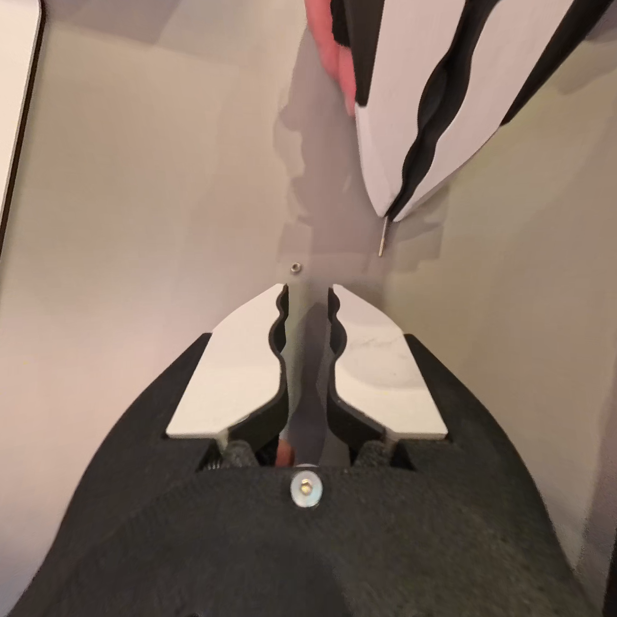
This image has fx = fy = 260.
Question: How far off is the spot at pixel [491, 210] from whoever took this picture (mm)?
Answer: 157 mm

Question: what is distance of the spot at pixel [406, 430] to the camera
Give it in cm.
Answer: 6.3 cm

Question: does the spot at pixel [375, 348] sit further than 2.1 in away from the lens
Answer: yes

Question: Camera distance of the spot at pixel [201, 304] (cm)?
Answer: 15.0 cm

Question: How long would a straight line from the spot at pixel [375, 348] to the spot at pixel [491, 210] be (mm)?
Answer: 135 mm

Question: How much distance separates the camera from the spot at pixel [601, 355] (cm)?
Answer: 16.2 cm

